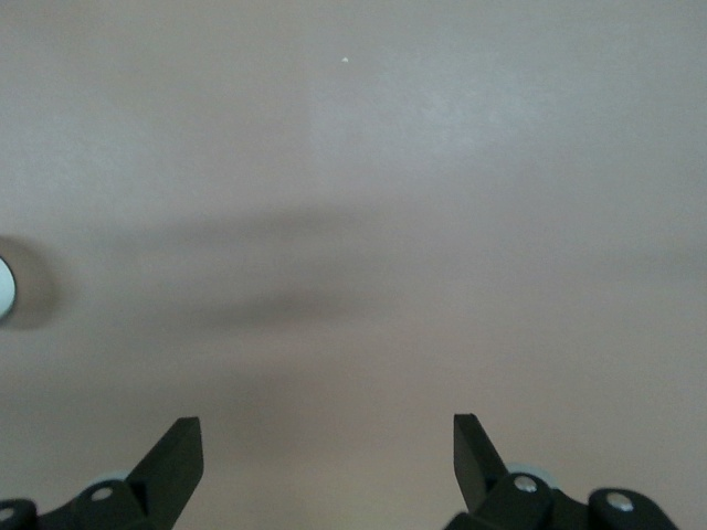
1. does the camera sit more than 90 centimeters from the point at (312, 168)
no
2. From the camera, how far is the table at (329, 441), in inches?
22.2 inches.
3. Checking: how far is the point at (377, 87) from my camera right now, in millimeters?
Close to 455 millimeters.
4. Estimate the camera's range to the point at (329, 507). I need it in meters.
It's roughly 0.591 meters from the lens.
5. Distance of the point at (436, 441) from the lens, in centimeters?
That's 55.7 centimeters.
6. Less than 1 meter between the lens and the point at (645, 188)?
yes
